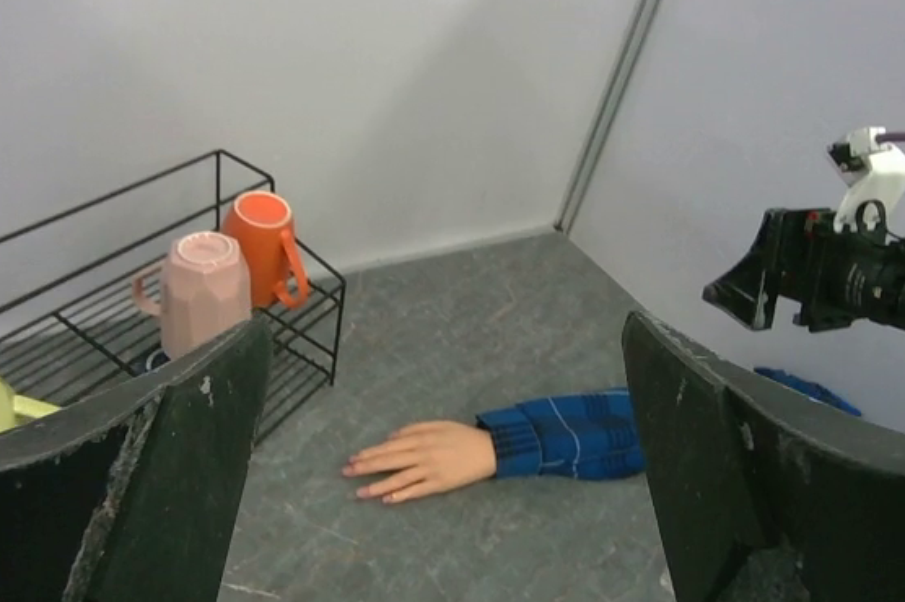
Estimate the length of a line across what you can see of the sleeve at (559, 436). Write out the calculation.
Actual span ≈ 9.4 cm
Edges: (555, 398), (564, 475)
Span in pixels = sqrt((564 - 555)^2 + (475 - 398)^2) = 78 px
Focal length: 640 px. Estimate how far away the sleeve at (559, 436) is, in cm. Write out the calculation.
Distance = focal length * actual span / span in pixels = 640 * 9.4 / 78 = 77.1 cm
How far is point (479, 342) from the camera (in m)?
0.916
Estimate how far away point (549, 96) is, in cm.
104.0
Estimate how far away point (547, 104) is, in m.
1.049
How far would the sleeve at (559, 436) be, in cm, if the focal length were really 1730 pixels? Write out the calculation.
Distance = focal length * actual span / span in pixels = 1730 * 9.4 / 78 = 208.5 cm
